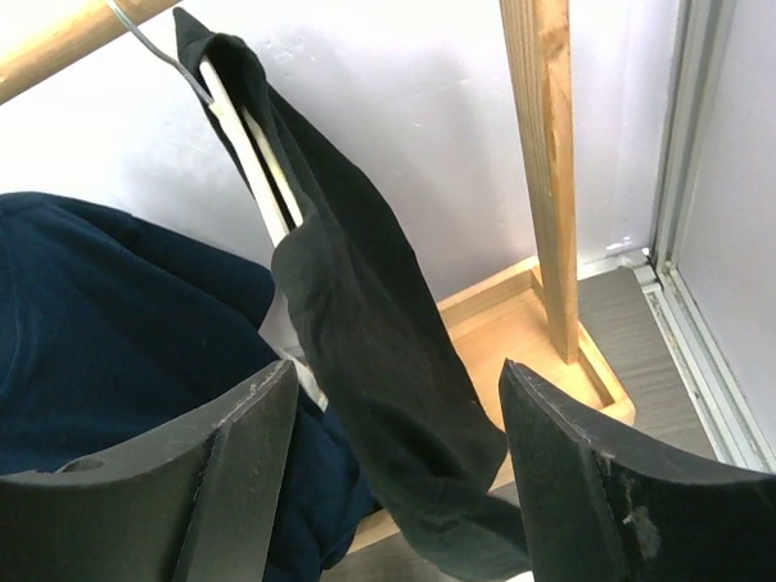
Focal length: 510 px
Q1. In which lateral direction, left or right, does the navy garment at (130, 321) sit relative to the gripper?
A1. Left.

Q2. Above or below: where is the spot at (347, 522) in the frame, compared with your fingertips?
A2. Below.

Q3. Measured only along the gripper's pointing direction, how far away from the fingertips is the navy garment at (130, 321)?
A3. 189 millimetres.

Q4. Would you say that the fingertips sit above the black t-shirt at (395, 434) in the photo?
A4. Yes.

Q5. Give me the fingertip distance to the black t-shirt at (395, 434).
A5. 38 millimetres.

